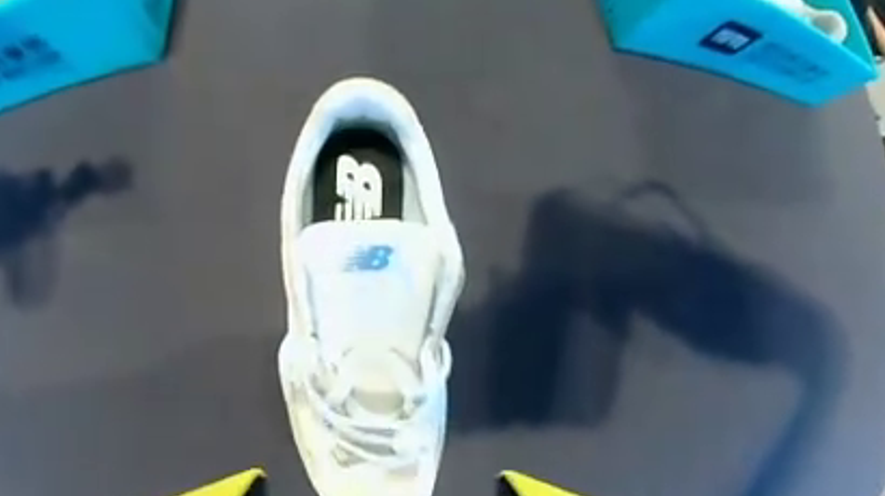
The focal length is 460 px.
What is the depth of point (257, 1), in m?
0.320
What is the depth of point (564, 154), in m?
0.336
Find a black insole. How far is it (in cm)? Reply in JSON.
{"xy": [361, 173], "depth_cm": 25.3}
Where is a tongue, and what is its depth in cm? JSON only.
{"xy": [370, 274], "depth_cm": 22.3}
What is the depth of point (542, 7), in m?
0.335
